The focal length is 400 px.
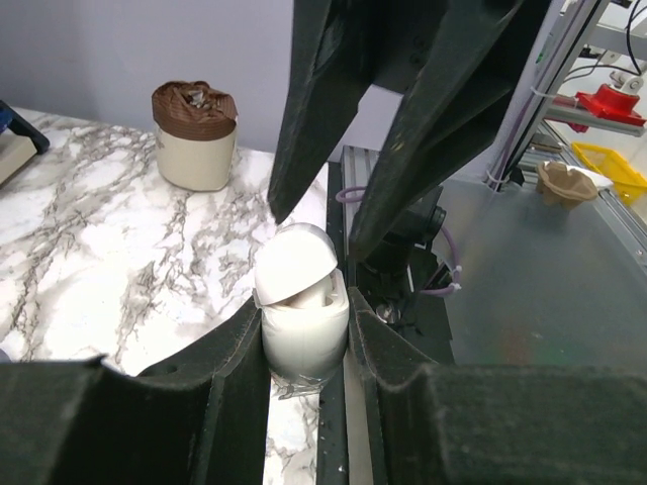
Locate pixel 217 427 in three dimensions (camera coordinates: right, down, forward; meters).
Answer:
(-0.017, 0.029, 0.063)

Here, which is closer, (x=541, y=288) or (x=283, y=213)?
(x=283, y=213)

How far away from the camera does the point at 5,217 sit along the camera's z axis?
475mm

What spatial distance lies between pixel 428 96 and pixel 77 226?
506 mm

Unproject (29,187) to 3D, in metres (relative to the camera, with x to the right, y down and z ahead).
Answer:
(-0.395, -0.080, 0.521)

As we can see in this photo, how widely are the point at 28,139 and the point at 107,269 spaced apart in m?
0.252

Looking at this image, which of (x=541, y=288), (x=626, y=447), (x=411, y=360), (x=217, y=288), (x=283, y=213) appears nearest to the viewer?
(x=626, y=447)

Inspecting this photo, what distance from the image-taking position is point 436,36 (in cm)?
10.7

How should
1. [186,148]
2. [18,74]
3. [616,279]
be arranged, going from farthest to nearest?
[18,74]
[616,279]
[186,148]

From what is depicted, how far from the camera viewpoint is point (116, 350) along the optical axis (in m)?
0.381

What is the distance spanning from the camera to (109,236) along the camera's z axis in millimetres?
484

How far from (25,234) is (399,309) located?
452 mm

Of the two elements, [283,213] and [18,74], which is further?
[18,74]

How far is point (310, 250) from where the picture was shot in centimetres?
10.9

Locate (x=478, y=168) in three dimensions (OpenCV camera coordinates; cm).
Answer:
(29.4, -15.2, 76.1)

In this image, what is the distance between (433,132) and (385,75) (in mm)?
58

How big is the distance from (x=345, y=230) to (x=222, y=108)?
240 millimetres

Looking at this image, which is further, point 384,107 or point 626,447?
point 384,107

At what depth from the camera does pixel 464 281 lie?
0.550m

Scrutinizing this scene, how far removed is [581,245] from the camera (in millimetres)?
673

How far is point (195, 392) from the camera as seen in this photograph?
0.186 ft

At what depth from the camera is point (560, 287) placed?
1.903ft

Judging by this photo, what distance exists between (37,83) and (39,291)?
46.5cm
